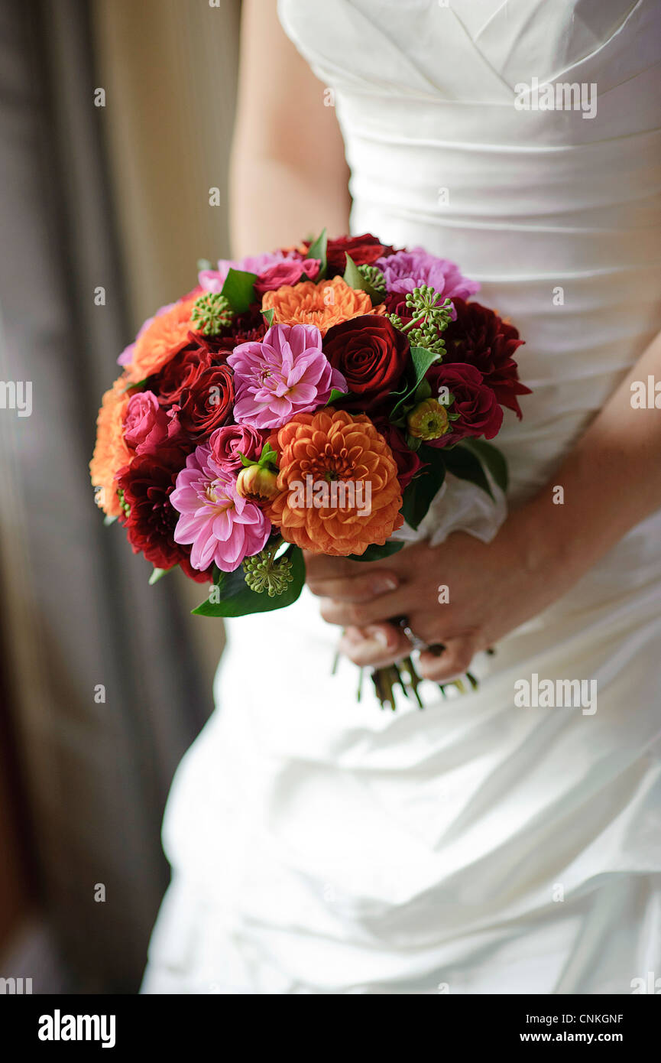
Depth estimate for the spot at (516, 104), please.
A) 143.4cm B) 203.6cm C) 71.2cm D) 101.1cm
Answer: C
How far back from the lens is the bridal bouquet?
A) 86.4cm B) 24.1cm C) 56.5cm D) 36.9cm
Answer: C
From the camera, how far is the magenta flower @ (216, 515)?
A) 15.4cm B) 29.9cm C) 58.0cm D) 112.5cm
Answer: C
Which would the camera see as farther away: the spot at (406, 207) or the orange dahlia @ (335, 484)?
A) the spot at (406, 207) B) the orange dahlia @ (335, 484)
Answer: A
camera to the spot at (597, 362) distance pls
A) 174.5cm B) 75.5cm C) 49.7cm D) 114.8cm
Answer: B
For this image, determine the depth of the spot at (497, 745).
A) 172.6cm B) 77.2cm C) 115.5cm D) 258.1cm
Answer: B
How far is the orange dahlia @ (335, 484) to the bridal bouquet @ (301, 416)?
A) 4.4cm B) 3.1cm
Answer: A
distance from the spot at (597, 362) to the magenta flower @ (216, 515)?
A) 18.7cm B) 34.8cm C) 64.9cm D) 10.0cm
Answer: B
